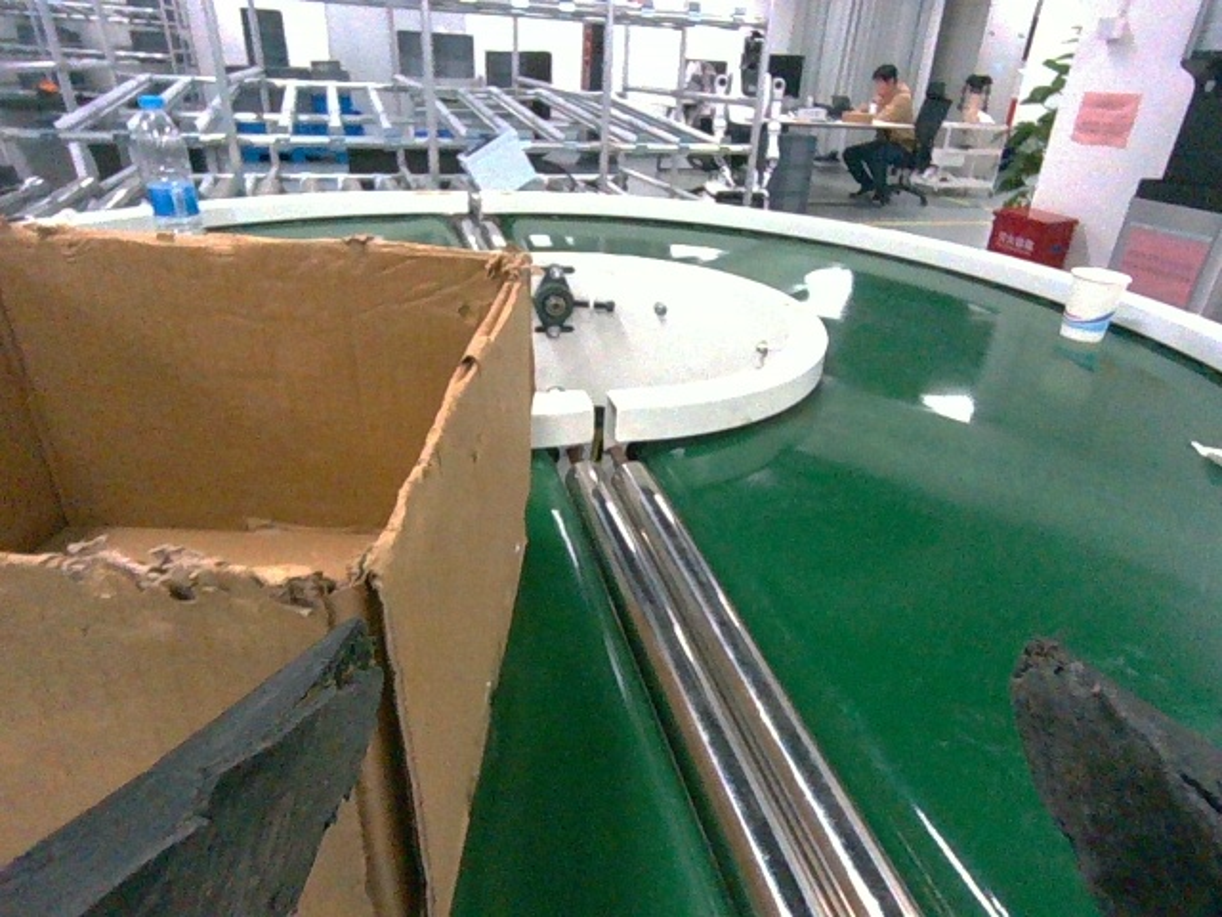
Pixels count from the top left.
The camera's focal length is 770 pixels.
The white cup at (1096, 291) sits 99.5 cm from the camera.
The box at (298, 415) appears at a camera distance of 47.2 cm.
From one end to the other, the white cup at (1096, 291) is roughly 9.8 cm.
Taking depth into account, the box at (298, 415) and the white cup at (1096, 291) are 99.2 cm apart.
